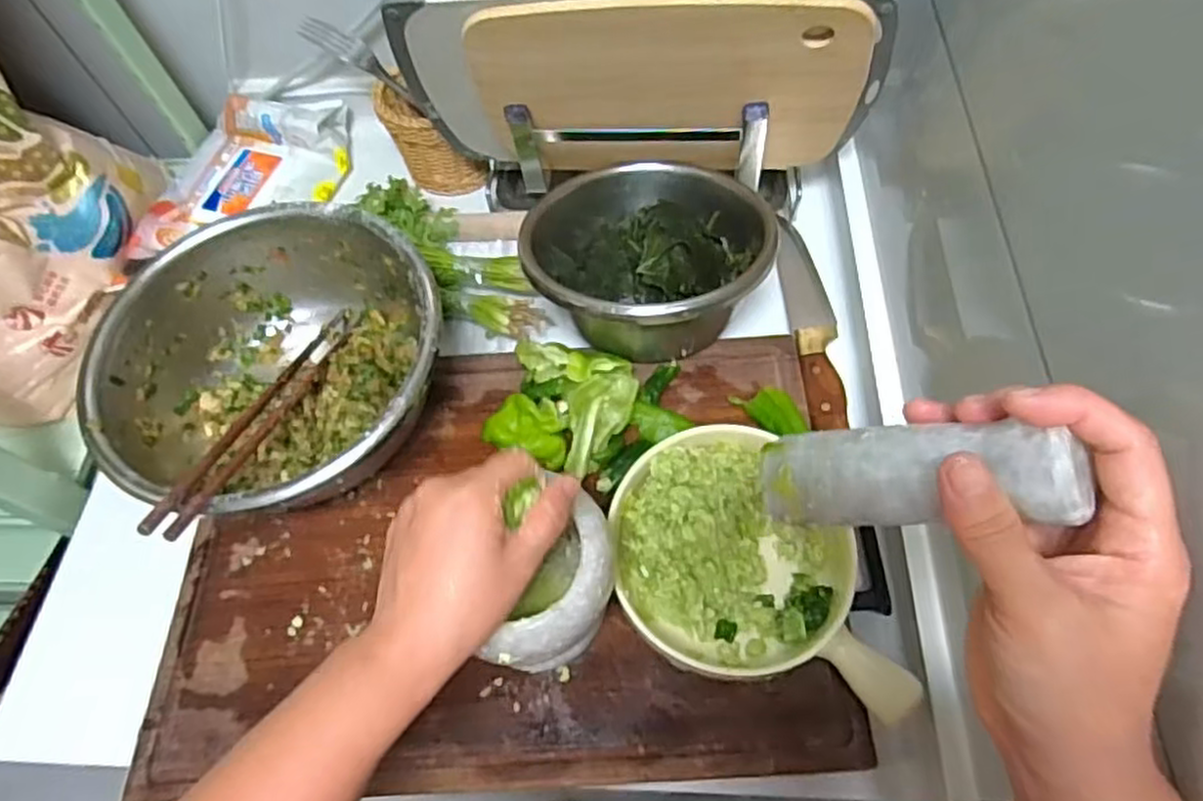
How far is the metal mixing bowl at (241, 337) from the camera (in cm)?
53.0
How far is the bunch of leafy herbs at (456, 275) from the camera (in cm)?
64.1
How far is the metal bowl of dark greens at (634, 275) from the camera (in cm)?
59.0
